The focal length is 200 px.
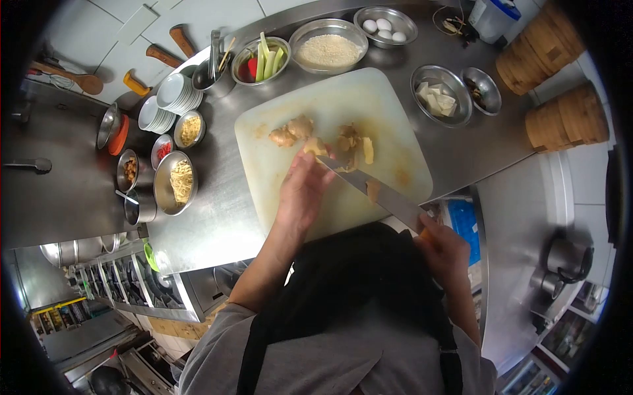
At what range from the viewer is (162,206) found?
0.471 meters

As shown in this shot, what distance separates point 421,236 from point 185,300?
88.7 centimetres

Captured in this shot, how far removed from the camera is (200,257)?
1.655 ft

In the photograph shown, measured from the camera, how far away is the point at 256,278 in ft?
1.115

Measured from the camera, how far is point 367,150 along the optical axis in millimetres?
399

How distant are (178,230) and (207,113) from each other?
368mm

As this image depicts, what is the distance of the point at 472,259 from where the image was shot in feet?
2.070

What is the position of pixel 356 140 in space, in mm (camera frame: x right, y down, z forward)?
(93, -119, 411)

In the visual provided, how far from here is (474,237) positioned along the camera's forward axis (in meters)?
0.619

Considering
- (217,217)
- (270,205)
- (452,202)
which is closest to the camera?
(270,205)

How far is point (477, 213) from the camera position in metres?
0.415

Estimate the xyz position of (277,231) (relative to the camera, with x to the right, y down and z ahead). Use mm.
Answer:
(-60, 60, 343)

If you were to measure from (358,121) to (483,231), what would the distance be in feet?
1.476

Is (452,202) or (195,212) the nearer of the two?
(195,212)

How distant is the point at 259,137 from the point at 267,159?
59 mm

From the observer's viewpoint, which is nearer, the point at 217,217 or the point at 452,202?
the point at 217,217

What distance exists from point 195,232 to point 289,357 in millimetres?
466

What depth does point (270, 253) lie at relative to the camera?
34.6cm

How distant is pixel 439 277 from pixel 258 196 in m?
0.402

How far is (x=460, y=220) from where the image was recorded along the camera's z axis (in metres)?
0.616

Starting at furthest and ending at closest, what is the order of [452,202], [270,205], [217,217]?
[452,202], [217,217], [270,205]

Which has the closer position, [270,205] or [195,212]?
[270,205]

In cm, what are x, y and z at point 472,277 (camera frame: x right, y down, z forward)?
(71.1, 36.2, 63.5)
